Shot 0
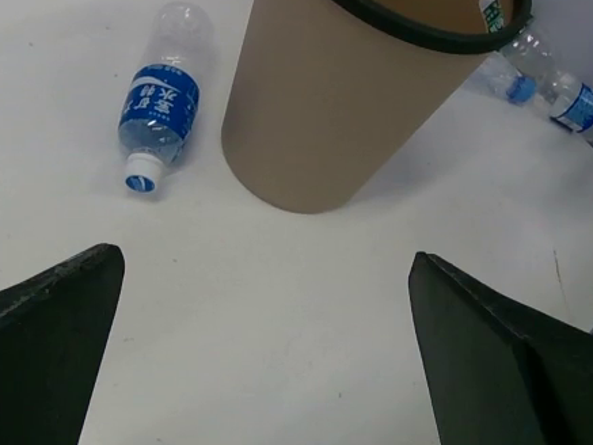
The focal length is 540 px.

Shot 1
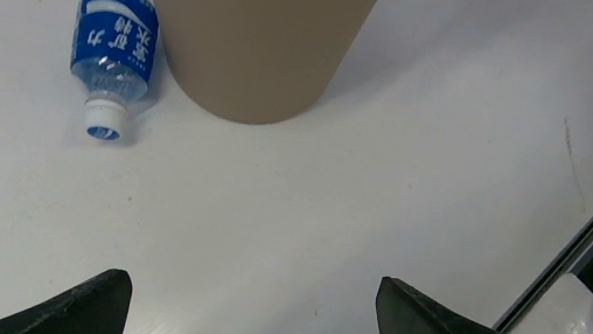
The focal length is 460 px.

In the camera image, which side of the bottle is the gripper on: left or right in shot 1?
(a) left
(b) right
b
